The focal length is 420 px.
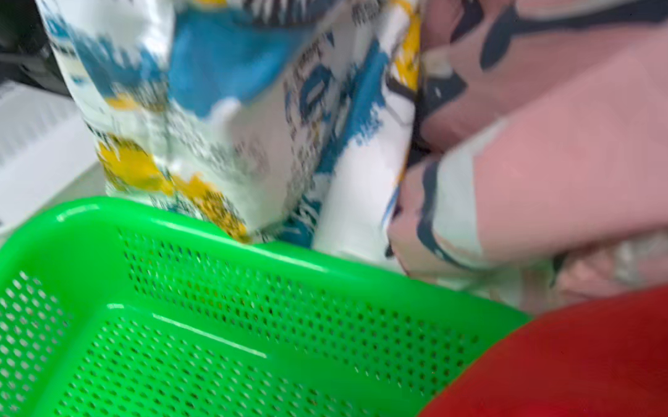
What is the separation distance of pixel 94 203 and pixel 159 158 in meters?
0.122

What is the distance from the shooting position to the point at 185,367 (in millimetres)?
304

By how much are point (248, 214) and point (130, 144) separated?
2.81 inches

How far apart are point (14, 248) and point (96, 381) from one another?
11.6 cm

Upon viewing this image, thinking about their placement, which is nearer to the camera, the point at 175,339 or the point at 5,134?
the point at 175,339

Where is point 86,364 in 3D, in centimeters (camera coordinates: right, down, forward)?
(-19.5, 11.7, 29.1)

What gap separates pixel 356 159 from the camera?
272 mm

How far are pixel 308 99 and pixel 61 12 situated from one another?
0.119 metres

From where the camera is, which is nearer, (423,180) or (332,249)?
(423,180)

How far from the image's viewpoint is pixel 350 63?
0.252 meters

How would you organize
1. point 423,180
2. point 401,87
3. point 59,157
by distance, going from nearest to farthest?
point 423,180, point 401,87, point 59,157

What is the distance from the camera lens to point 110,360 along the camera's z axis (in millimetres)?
296

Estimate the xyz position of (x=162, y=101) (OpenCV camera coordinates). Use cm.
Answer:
(-6.6, -3.9, 14.9)

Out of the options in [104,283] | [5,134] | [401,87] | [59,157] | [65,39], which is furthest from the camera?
[59,157]

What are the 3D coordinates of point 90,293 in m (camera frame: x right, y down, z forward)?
(-0.200, 0.066, 0.304)

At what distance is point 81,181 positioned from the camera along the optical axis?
0.323m

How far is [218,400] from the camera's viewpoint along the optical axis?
0.296 meters

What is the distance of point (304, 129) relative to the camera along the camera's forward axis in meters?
0.223

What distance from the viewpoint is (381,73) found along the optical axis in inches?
10.87

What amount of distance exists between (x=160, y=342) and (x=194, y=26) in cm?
26.0

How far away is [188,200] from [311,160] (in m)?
0.077

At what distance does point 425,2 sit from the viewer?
1.005 ft

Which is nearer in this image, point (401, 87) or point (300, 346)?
point (401, 87)
